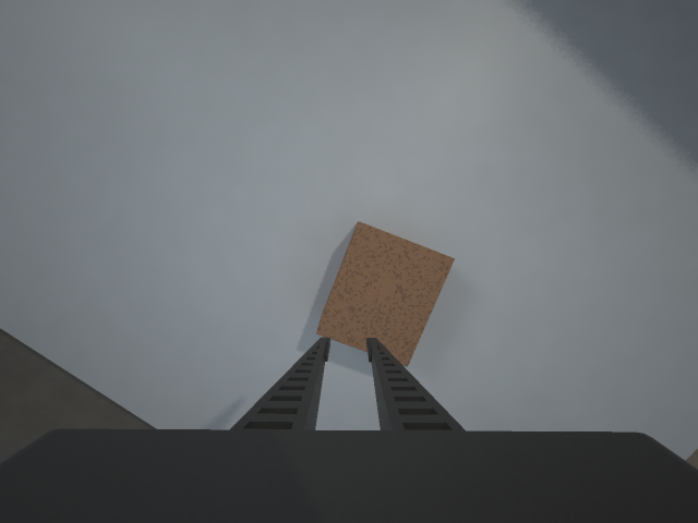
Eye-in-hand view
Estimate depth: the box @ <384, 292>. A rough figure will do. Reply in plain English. Close to 32 centimeters.
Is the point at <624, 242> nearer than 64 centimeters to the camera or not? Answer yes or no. Yes.
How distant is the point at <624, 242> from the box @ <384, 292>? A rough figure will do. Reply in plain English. It comes to 36 centimeters.
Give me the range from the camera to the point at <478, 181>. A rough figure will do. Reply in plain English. The camera is 36 centimeters from the point at <478, 181>.
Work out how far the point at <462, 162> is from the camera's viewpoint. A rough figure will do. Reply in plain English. Around 36 centimeters.
